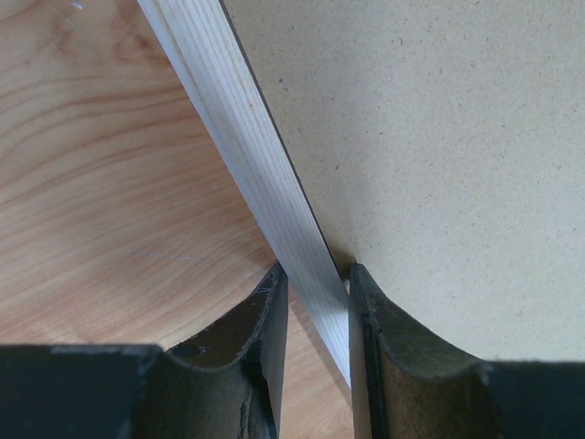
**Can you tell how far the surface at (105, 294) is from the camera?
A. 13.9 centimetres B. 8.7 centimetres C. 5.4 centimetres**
A. 13.9 centimetres

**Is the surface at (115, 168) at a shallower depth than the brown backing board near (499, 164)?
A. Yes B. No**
A. Yes

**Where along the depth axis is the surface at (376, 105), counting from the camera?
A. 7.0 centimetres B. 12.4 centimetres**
B. 12.4 centimetres

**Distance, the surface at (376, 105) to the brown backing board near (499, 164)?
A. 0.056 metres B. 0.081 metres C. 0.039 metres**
A. 0.056 metres

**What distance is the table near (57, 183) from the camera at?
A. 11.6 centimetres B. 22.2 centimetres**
A. 11.6 centimetres

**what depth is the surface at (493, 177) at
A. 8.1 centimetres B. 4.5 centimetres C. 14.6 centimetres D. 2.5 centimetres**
C. 14.6 centimetres

